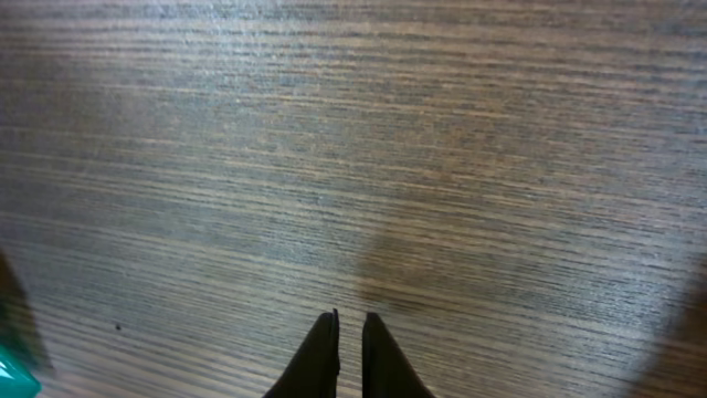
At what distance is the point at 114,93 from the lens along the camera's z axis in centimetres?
10.0

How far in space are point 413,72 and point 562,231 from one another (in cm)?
5.0

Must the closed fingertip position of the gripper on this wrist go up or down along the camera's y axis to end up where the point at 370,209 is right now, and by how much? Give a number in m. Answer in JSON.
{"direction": "up", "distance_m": 0.032}

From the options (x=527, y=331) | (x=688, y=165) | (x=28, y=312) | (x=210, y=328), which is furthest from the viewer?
(x=28, y=312)

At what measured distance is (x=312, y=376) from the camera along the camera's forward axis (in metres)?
0.062

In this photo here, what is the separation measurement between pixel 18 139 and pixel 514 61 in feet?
0.492

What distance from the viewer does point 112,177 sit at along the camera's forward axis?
0.112 m

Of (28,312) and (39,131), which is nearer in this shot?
(39,131)

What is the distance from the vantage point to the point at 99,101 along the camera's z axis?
0.102 meters

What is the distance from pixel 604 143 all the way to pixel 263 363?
122mm

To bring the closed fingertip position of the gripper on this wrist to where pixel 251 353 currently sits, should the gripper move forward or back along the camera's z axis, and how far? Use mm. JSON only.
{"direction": "forward", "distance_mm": 33}

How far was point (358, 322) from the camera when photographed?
10.8 cm

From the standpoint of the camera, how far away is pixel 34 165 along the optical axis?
0.120m

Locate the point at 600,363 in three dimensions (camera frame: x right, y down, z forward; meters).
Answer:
(0.065, 0.043, 0.092)

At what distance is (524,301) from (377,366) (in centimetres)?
4.7

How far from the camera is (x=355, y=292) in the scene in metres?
0.104

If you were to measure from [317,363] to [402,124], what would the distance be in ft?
0.174

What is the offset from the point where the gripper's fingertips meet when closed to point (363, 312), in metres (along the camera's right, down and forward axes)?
(0.004, -0.001, 0.012)

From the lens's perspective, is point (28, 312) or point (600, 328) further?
point (28, 312)

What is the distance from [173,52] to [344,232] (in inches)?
2.50

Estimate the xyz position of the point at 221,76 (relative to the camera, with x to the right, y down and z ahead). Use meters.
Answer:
(-0.032, -0.030, 0.089)

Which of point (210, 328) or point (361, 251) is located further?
point (210, 328)

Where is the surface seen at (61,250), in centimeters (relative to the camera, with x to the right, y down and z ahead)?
(-10.9, 2.0, 13.4)

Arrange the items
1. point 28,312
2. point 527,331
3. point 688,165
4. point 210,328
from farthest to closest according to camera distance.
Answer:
point 28,312, point 210,328, point 527,331, point 688,165

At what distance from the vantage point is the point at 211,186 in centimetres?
10.3

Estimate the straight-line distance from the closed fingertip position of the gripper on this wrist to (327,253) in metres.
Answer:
0.021

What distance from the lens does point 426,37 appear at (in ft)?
0.241
